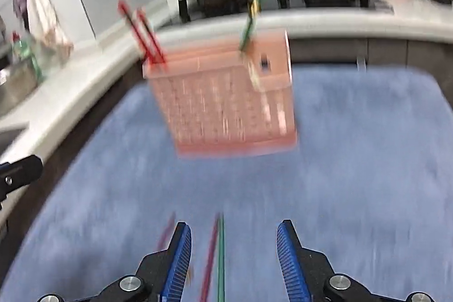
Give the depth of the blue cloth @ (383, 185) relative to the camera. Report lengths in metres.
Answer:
That's 0.309 m.
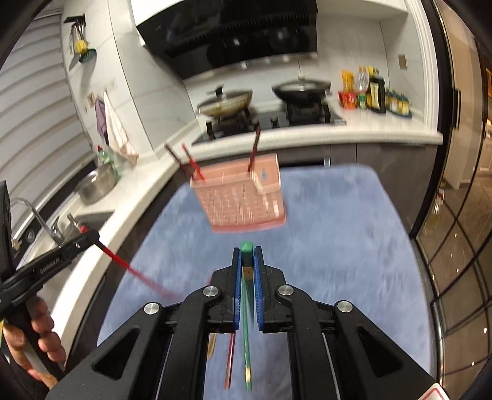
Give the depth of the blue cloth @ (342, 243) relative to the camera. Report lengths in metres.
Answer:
That's 0.353 m.
